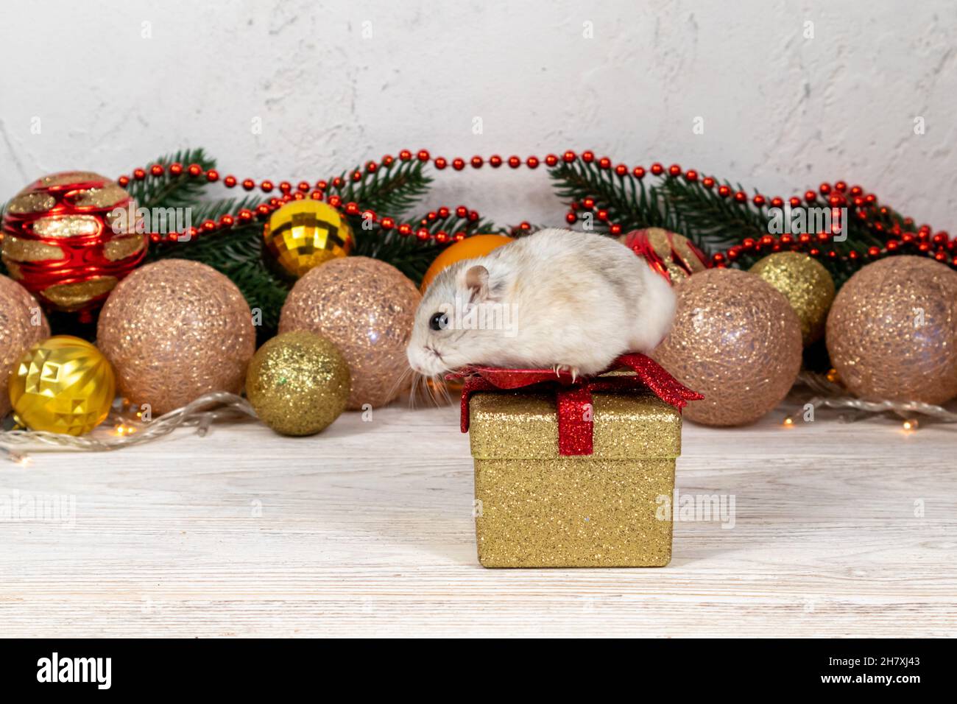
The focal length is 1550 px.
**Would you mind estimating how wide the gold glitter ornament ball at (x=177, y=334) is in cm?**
6.2 cm

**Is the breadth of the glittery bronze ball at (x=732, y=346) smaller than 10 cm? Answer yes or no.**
Yes

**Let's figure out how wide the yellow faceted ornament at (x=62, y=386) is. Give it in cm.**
4.0 cm

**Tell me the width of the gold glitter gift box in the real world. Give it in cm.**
5.9 cm

